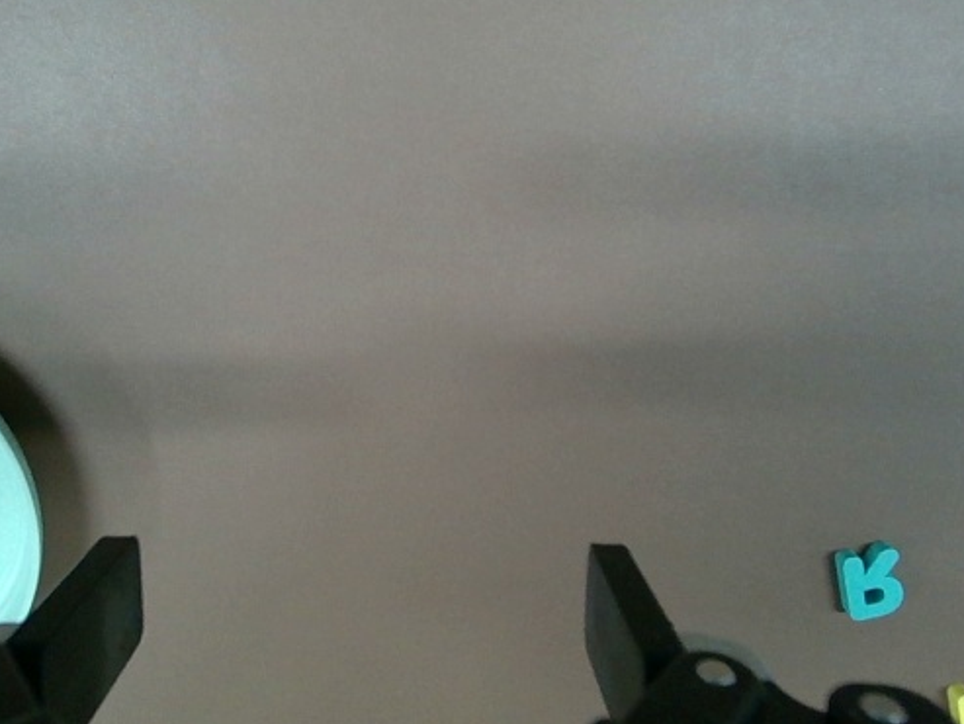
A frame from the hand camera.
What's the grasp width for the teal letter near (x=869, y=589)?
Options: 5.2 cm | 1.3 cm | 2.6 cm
2.6 cm
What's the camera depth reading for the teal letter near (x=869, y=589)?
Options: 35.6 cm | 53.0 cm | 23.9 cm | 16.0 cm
35.6 cm
